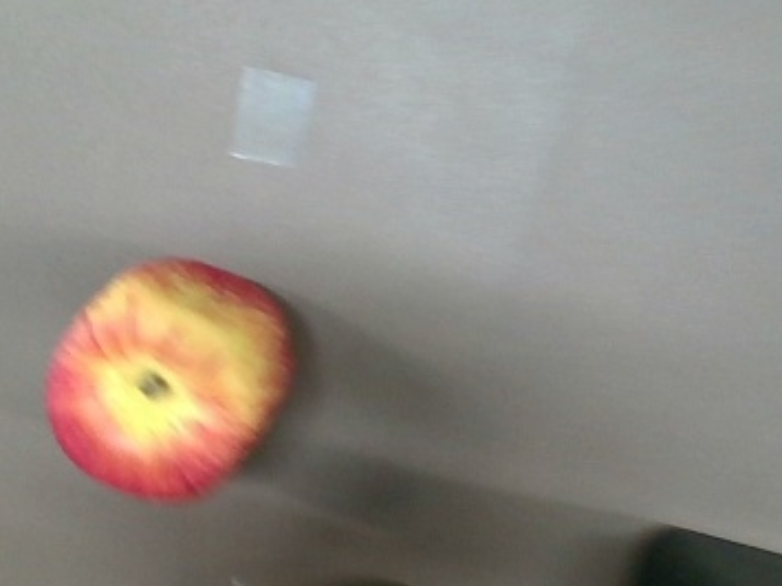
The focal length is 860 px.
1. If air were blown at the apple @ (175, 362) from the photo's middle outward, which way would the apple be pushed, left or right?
Left.
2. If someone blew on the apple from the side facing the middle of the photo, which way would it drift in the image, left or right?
Left.
